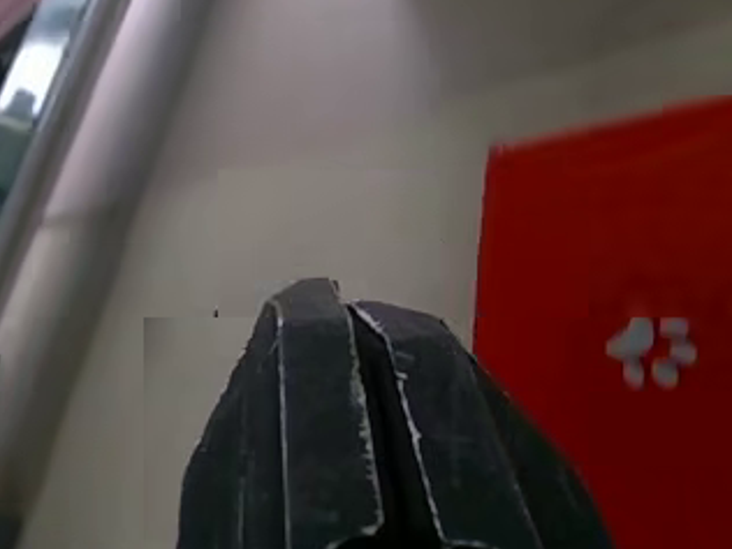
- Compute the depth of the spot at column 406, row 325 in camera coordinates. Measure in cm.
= 8.3
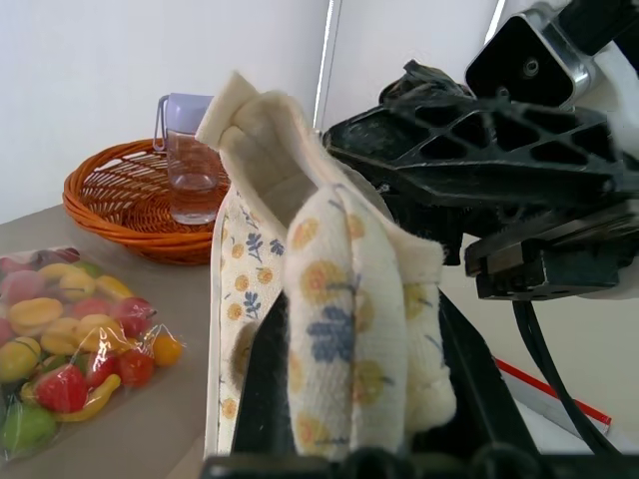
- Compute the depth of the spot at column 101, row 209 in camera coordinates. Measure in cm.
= 43.8
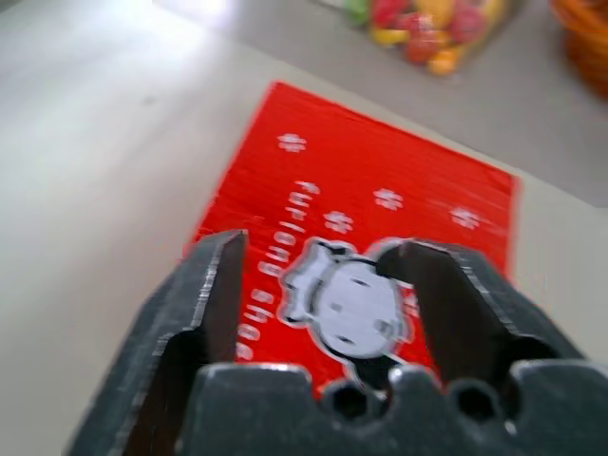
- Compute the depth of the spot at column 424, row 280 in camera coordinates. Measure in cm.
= 9.4
